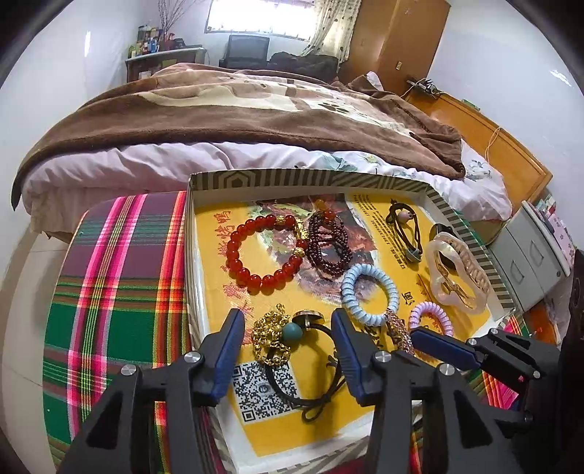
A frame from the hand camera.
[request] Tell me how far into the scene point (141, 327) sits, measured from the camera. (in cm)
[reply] About 12.3 centimetres.
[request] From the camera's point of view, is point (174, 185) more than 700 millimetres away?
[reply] Nope.
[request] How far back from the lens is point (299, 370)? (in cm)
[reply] About 12.8 centimetres.
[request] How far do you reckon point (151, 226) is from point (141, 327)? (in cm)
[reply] About 9.6 centimetres.
